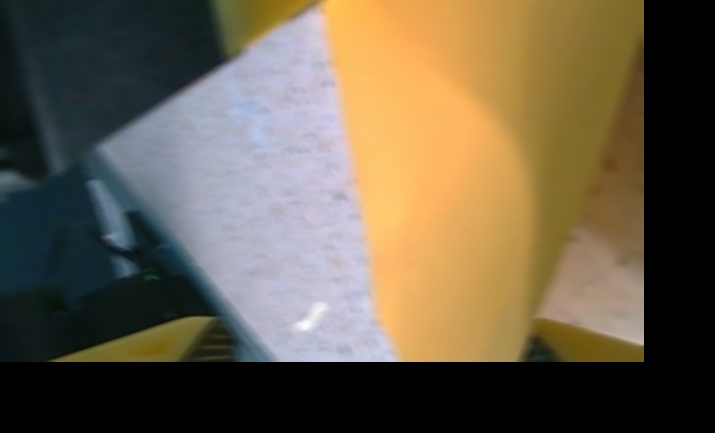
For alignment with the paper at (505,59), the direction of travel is right.
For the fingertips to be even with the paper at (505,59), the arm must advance 3 centimetres.
